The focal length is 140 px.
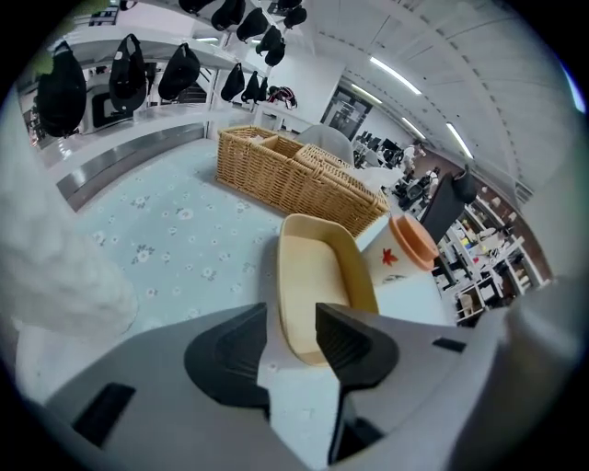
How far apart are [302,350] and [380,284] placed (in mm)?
134

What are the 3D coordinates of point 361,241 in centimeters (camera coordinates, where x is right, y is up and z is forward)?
(15.1, -1.1, 29.1)

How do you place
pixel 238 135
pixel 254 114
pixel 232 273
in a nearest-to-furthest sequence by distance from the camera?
pixel 232 273, pixel 238 135, pixel 254 114

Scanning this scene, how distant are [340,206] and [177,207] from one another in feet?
0.820

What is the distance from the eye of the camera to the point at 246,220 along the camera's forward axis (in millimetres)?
207

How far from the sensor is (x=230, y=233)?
0.182 meters

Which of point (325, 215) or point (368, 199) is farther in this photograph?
point (325, 215)

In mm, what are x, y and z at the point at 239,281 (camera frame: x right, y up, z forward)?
(-61, -52, 149)

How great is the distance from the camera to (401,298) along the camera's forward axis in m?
0.221

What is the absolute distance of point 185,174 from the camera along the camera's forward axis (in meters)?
0.212

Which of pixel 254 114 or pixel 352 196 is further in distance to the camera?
pixel 254 114

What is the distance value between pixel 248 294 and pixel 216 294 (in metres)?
0.034

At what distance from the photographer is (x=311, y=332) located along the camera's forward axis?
0.140 m

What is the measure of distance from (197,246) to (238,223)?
2.67 inches

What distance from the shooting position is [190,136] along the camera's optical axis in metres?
1.160

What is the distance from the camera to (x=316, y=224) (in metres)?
0.204

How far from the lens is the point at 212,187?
220 millimetres

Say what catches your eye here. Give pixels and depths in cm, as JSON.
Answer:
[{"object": "container", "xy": [317, 286], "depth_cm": 18.0}]
